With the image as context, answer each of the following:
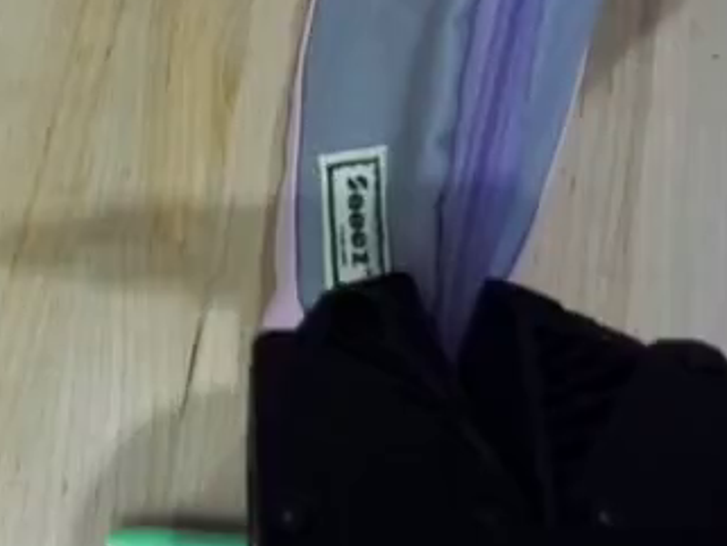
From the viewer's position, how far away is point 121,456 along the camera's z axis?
0.860 ft

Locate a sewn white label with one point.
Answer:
(358,216)

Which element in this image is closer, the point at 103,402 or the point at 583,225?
the point at 103,402

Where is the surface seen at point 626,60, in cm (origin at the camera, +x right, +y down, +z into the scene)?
(8.7, -7.2, 29.3)

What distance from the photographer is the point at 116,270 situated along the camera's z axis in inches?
10.55

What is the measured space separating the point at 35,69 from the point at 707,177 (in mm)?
230

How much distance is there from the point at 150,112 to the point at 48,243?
57 mm

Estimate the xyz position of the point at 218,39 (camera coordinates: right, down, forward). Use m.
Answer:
(-0.050, -0.081, 0.279)

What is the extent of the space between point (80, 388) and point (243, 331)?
5.7cm

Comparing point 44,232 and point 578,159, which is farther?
point 578,159

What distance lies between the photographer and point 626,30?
295mm

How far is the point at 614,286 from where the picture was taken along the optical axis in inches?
11.22

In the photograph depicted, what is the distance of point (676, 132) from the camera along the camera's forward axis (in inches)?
11.52

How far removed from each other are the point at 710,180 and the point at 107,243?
0.659ft

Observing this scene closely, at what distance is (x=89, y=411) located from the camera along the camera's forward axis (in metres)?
0.263

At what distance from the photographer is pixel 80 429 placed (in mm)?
262

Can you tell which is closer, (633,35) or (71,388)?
(71,388)

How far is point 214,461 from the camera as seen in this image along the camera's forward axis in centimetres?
26.5
